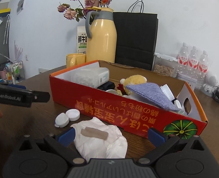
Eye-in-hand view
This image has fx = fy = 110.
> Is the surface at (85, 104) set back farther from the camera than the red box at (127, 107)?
yes
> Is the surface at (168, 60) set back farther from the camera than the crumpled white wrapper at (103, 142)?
yes
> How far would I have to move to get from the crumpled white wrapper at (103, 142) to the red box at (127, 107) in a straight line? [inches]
about 2.5 inches
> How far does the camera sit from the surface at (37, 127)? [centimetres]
about 17.5 centimetres
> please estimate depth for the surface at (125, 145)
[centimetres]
about 14.6 centimetres
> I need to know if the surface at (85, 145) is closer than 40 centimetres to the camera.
yes
